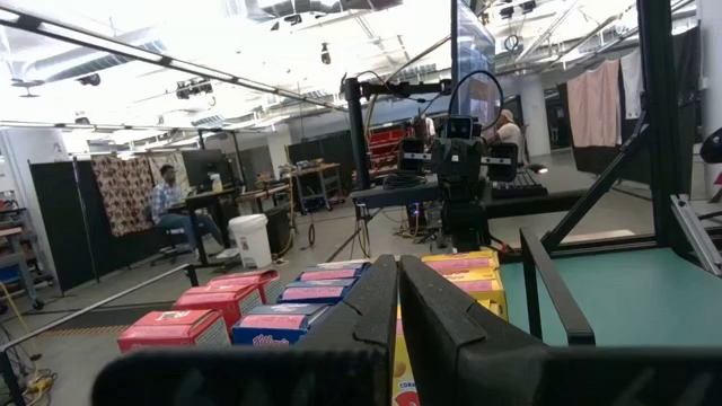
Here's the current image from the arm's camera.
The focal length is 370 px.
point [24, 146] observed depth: 4146 millimetres
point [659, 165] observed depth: 651 millimetres
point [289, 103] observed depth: 4954 millimetres
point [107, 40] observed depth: 2749 millimetres
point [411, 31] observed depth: 4286 millimetres
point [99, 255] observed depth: 4632 millimetres
